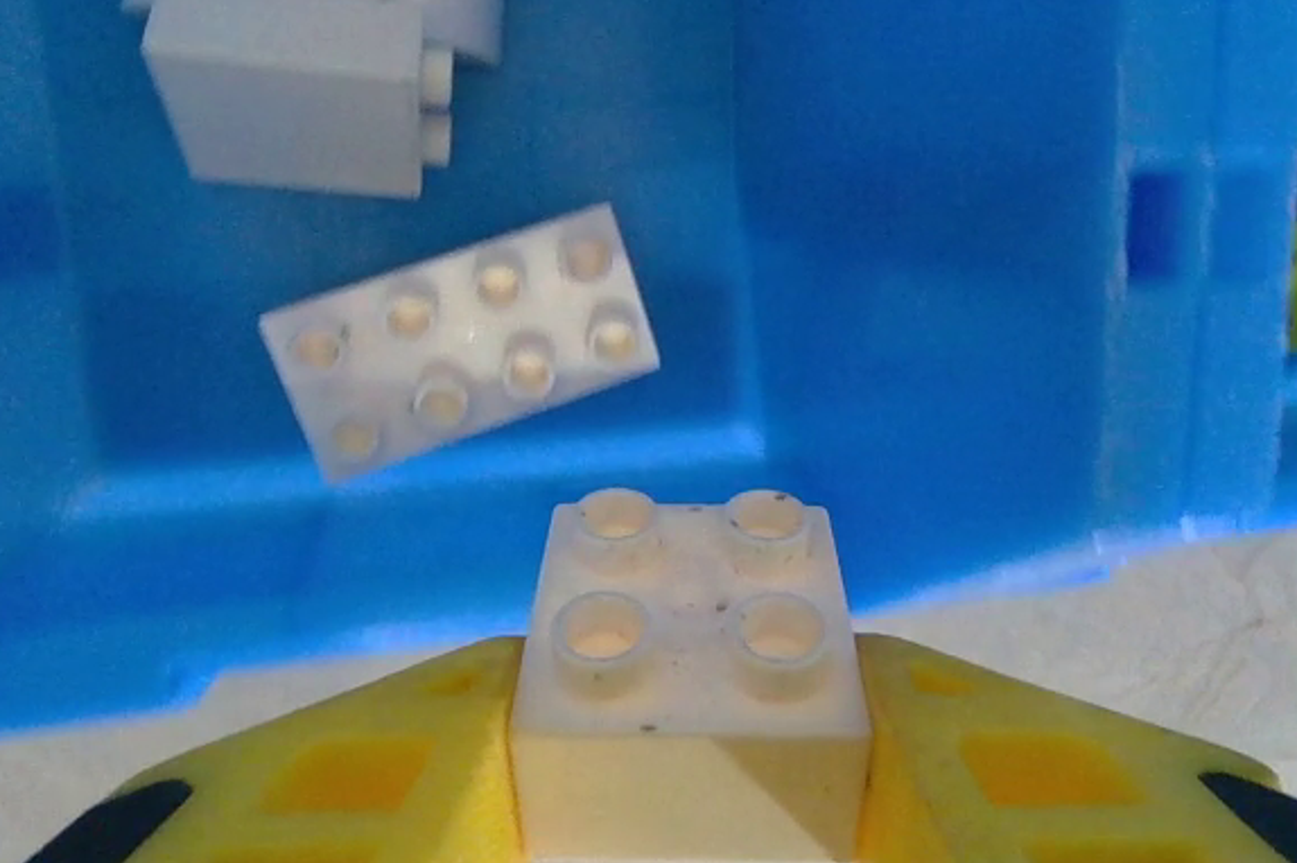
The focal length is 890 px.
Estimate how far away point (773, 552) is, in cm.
9.1
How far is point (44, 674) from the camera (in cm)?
11.8
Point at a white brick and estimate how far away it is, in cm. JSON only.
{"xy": [690, 721], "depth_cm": 7.7}
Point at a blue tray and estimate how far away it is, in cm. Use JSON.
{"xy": [932, 93], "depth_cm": 10.8}
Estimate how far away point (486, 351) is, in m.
0.157
